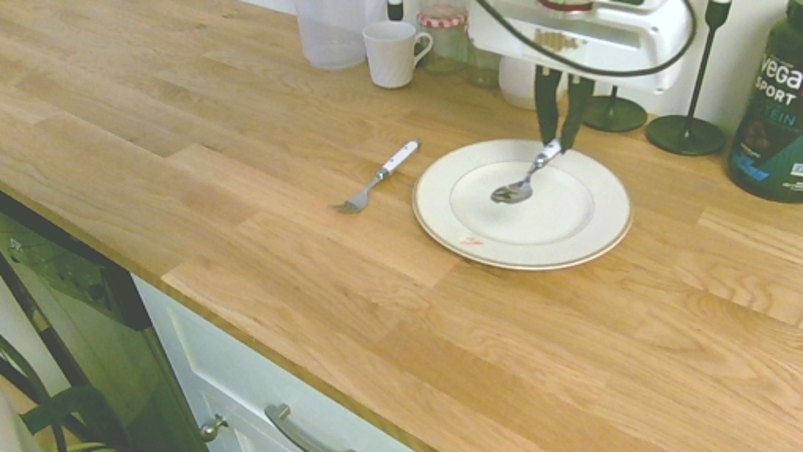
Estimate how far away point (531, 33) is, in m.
0.546
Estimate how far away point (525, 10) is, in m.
0.538
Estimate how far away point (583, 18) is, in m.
0.510
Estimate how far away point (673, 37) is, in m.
0.468
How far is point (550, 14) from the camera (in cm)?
52.6
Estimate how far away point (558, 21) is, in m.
0.525
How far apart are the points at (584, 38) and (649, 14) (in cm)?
6.5
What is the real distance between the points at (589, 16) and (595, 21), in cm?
0.7
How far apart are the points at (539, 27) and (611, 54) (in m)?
0.069
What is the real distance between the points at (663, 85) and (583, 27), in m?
0.083
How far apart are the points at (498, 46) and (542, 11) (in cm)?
6.0
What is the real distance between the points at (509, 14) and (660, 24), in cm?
13.9
